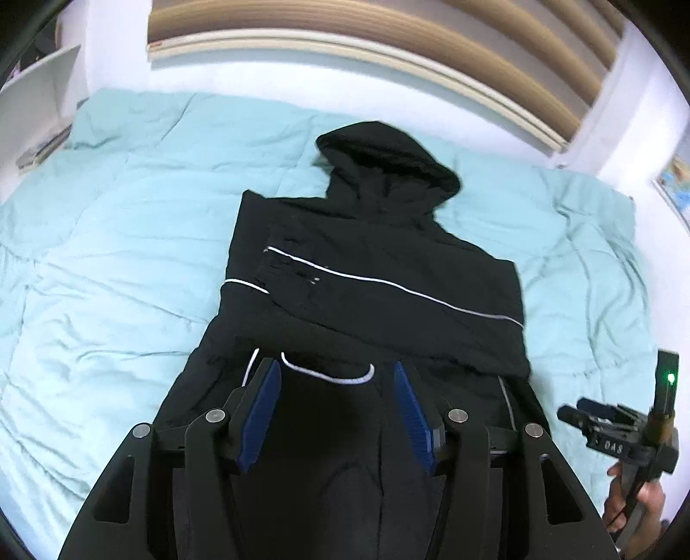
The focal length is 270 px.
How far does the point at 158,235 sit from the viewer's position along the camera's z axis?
12.87 inches

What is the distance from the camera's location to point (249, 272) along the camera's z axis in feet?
1.017

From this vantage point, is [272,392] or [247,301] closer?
[272,392]

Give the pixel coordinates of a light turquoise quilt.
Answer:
(108, 268)

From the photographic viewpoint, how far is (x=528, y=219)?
1.746ft

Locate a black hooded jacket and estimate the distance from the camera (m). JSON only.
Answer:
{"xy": [371, 268], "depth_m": 0.375}

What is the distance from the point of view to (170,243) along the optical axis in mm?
328

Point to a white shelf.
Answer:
(39, 98)

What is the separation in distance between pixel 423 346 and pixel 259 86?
0.743 meters

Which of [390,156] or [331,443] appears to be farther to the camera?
[390,156]

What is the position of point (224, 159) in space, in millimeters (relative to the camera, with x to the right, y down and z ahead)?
(-225, -264, 440)

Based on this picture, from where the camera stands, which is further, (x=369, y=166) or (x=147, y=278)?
(x=369, y=166)

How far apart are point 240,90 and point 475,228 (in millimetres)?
707

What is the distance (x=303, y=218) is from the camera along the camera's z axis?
38.8cm

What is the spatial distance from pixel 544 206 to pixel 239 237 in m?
0.761

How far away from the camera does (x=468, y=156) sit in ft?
1.918

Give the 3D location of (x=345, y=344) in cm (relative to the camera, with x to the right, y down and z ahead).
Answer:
(0.7, 5.7, 30.4)

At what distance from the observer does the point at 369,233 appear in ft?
1.339

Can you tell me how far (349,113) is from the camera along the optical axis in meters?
0.628

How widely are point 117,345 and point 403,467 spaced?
354mm
